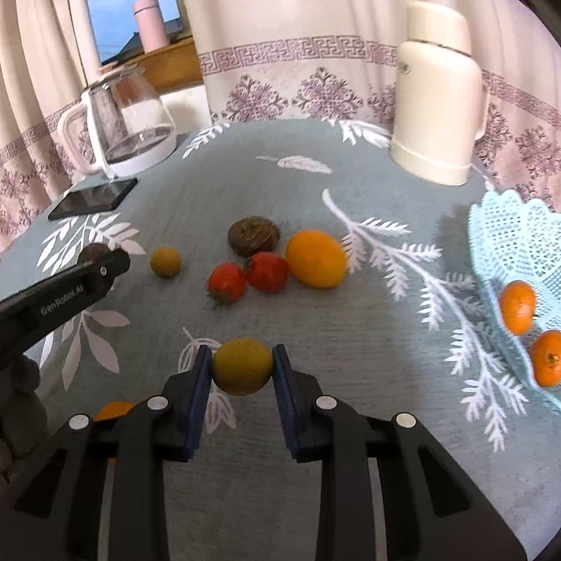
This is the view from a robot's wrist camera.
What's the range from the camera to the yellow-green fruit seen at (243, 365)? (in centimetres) Around 11 cm.
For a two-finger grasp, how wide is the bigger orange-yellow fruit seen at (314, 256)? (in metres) Around 0.04 m.
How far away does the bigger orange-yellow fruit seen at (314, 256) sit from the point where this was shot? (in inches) Around 7 in.
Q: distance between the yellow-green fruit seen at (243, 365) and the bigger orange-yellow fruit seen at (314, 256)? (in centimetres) Around 9 cm.
